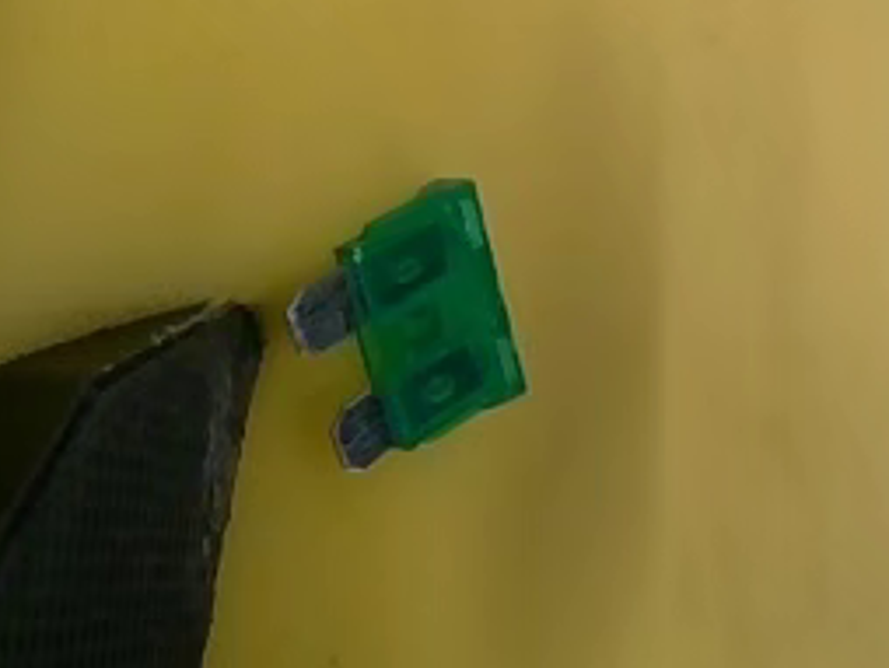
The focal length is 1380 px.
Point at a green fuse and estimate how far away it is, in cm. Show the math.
Position in the image: (432, 323)
Edges: (368, 224), (450, 428)
Span in the image = sqrt((450 - 368)^2 + (428 - 224)^2) = 220 px
Physical span ≈ 1.7 cm
Depth = focal length * physical span / span in the image = 1380 * 1.7 / 220 = 10.7 cm
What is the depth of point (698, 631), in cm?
16.8
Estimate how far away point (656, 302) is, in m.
0.17
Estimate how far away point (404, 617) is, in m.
0.12
